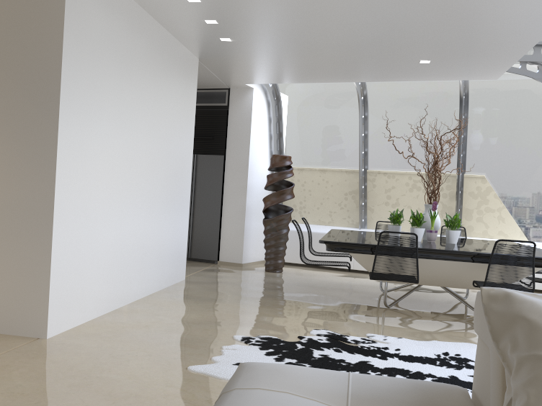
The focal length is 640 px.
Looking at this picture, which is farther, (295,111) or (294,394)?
(295,111)

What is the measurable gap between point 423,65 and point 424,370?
4.64 meters

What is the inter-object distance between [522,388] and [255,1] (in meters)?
4.77

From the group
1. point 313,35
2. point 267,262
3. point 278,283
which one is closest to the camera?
point 313,35

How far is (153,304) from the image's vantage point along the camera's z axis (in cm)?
638

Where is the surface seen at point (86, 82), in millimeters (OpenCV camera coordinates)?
(-1461, -958, 5025)

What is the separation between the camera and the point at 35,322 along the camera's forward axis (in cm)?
461

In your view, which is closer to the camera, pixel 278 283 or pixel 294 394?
pixel 294 394

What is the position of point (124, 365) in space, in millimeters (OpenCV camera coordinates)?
(-949, 1052, 4069)

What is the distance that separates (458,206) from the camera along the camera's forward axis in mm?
10232

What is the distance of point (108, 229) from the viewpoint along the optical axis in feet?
18.6

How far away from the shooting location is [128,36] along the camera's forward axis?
586cm

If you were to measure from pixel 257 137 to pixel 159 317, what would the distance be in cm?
537

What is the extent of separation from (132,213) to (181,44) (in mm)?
2393

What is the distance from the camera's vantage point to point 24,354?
414 centimetres

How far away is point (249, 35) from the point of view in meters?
7.02

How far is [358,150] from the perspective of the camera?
1086 centimetres

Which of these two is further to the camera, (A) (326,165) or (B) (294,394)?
(A) (326,165)

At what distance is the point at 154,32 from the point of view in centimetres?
657

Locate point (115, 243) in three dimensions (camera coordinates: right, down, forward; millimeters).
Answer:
(-1439, 377, 5849)

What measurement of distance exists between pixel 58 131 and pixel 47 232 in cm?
74

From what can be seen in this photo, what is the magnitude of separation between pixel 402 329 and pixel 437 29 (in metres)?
2.93

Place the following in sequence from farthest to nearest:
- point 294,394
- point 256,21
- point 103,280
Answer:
point 256,21, point 103,280, point 294,394
